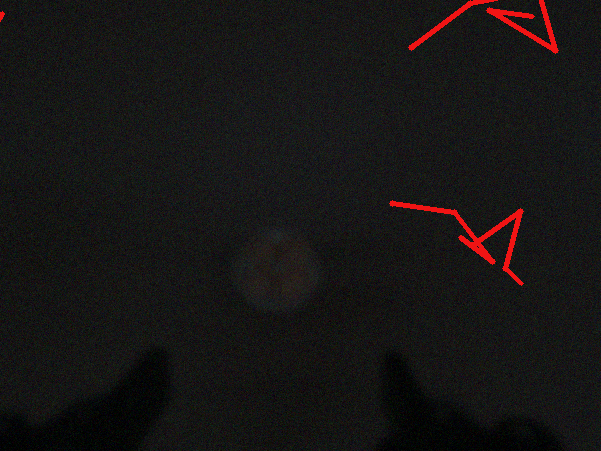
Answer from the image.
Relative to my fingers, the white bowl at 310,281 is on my right.
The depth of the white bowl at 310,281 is 53.4 centimetres.
